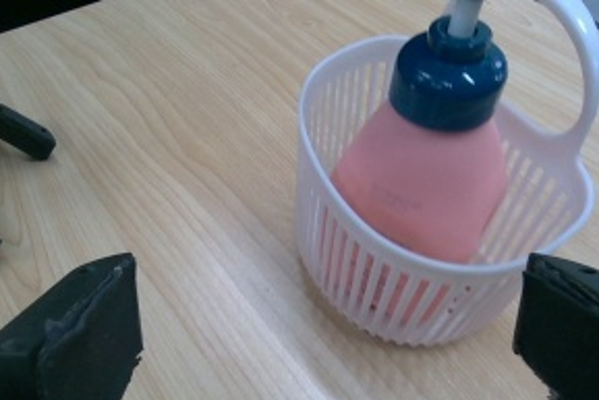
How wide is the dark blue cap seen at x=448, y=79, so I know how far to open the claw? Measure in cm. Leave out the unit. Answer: 3.5
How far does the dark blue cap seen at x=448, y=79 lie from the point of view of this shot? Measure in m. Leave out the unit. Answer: 0.146
